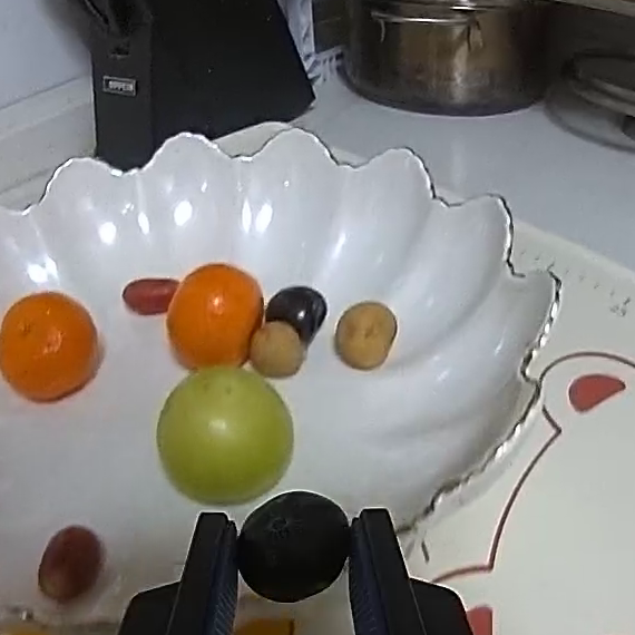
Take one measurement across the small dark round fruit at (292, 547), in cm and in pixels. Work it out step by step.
Actual span ~ 2.0 cm
Opposite edges: (292, 491), (292, 602)
Span in pixels = 602 - 491 = 111 px
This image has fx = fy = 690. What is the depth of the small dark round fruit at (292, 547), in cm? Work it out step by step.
Depth = focal length * actual span / span in pixels = 690 * 2.0 / 111 = 12.4 cm
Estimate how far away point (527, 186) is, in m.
0.444
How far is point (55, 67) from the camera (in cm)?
50.4
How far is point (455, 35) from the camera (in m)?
0.497
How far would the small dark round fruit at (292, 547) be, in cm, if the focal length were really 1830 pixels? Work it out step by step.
Depth = focal length * actual span / span in pixels = 1830 * 2.0 / 111 = 33.0 cm
